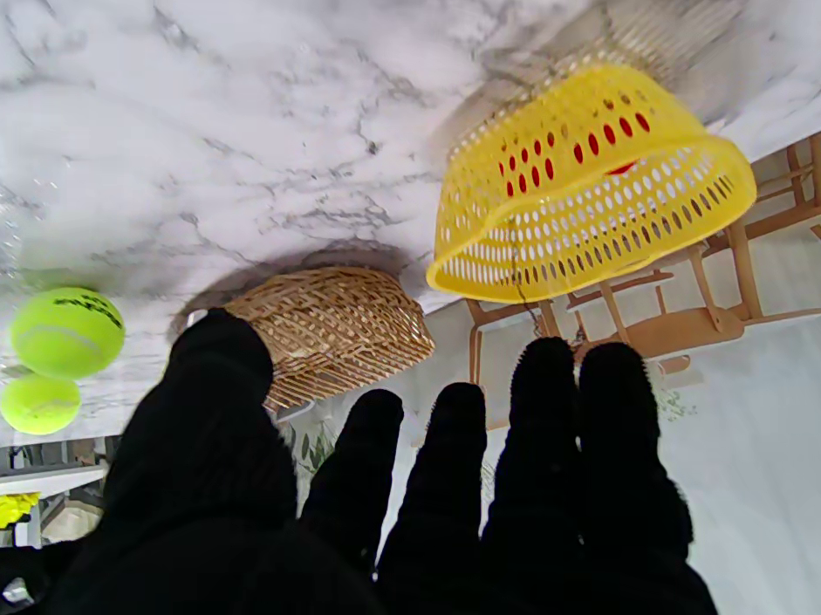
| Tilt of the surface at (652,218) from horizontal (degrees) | 73 |
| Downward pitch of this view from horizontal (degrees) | 17 |
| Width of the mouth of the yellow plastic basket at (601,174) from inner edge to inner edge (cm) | 17.0 |
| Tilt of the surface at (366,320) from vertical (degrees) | 2 |
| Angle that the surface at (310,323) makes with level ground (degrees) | 84 |
